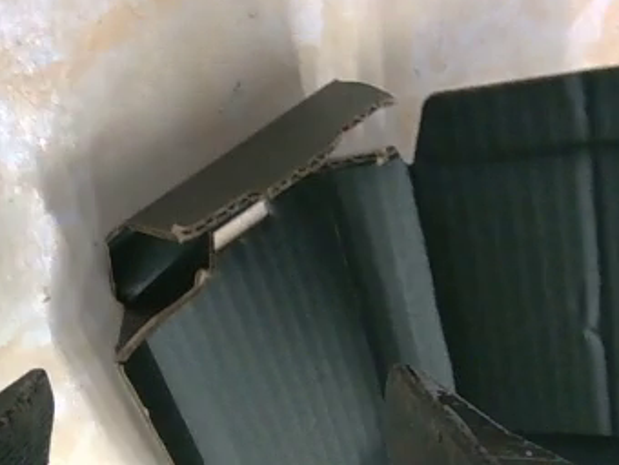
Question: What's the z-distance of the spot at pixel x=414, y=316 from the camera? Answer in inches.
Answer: I'd estimate 10.4 inches.

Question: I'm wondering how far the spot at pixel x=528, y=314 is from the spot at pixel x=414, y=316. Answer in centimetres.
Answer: About 3.6 centimetres.

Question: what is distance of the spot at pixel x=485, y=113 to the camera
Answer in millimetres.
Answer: Roughly 230 millimetres.

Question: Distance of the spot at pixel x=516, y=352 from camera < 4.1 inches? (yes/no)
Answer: no

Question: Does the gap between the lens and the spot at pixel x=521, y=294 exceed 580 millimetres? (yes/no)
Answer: no

